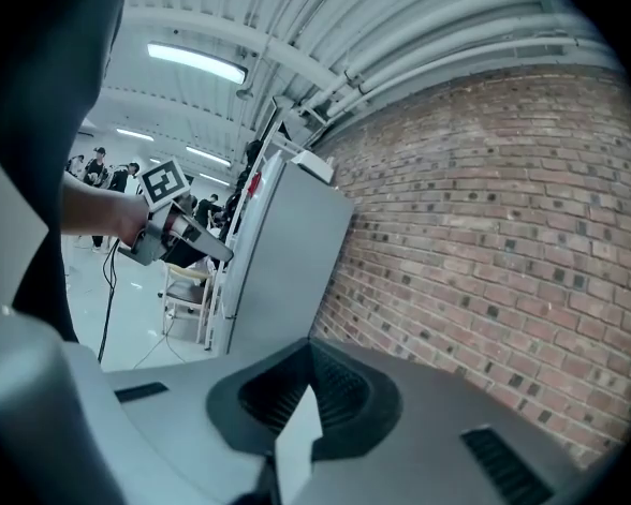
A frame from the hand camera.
distance the point at <204, 144> and the point at <302, 292>
a) 258.2 cm
b) 440.5 cm
c) 151.4 cm
d) 751.3 cm
b
I want to know how far the point at <302, 292> is from the camera.
a) 89.4 cm
b) 63.6 cm
a
quick check: the point at <357, 145> or the point at <204, 144> closer to cam?
a) the point at <357, 145>
b) the point at <204, 144>
a
Can you see whether the point at <427, 219> or the point at <409, 348> is farther from the camera?
a) the point at <427, 219>
b) the point at <409, 348>
a
What's the as-the-crow-flies distance from the point at <379, 187> to the point at <409, 348>?
a) 20.1 cm
b) 42.2 cm
c) 88.5 cm
c
